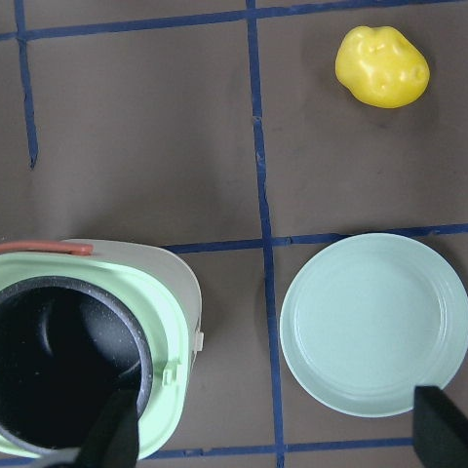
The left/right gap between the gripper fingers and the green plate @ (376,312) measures 5 inches to the right.
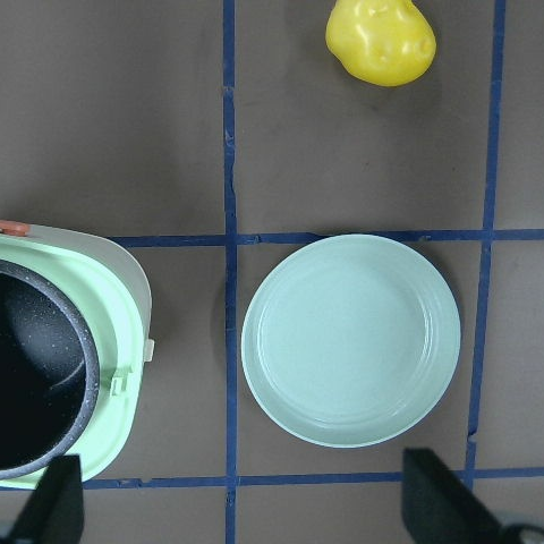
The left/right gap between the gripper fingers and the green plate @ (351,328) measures 5 inches to the right.
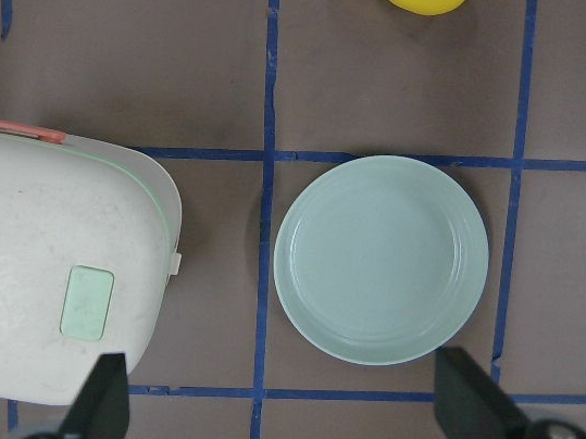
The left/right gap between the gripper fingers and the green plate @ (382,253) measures 5 inches to the right.
